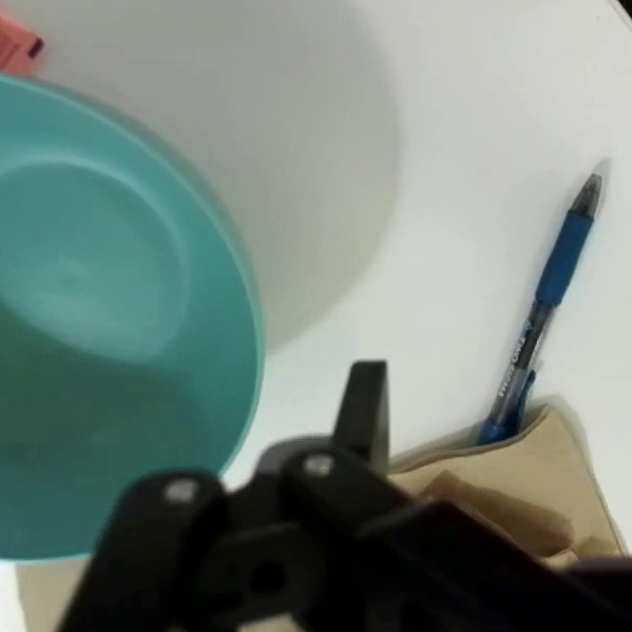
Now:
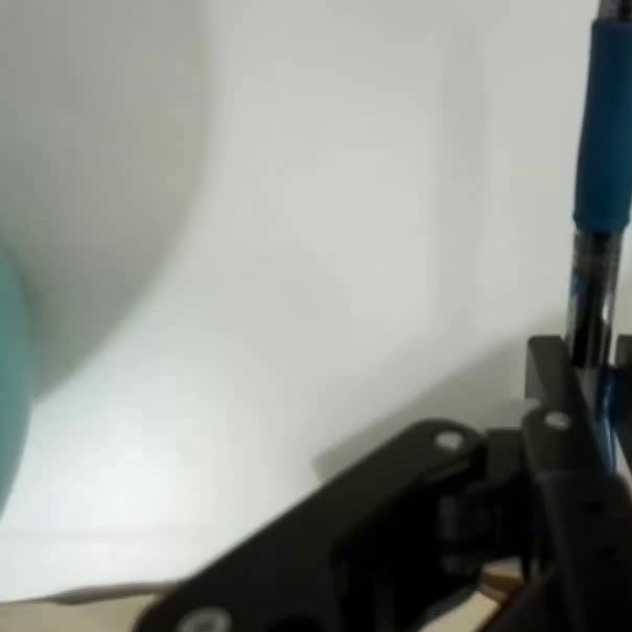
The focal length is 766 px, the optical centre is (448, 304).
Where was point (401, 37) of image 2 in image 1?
[507, 215]
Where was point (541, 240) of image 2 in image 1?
[557, 344]
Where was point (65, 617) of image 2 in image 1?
hidden
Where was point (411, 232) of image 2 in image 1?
[481, 324]
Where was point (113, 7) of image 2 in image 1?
[347, 166]
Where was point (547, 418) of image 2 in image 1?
on the gripper
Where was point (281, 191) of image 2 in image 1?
[411, 286]
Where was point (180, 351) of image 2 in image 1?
[315, 369]
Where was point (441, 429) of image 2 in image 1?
on the gripper
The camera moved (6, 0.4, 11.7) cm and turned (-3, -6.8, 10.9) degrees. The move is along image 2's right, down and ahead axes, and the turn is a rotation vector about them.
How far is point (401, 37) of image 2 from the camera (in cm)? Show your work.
Match in image 1: (507, 215)
Lens distortion: small
With the camera's turn undone = (507, 215) rotated by (3, 6.8, -10.9) degrees = (578, 154)
Disparity in x = 578 - 401 = 177 px
Pixels from centre = 578 - 448 = 130 px
Depth = (focal length * move right - pixels from centre * move ahead) / disparity = (766 * 6 - 130 * 11.7) / 177 = (4596 - 1521) / 177 = 3075 / 177 = 17.4 cm
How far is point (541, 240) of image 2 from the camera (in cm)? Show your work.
Match in image 1: (557, 344)
Lens distortion: small
With the camera's turn undone = (557, 344) rotated by (3, 6.8, -10.9) degrees = (653, 274)
Disparity in x = 653 - 541 = 112 px
Pixels from centre = 653 - 448 = 205 px
Depth = (focal length * move right - pixels from centre * move ahead) / disparity = (766 * 6 - 205 * 11.7) / 112 = (4596 - 2398.5) / 112 = 2197.5 / 112 = 19.6 cm
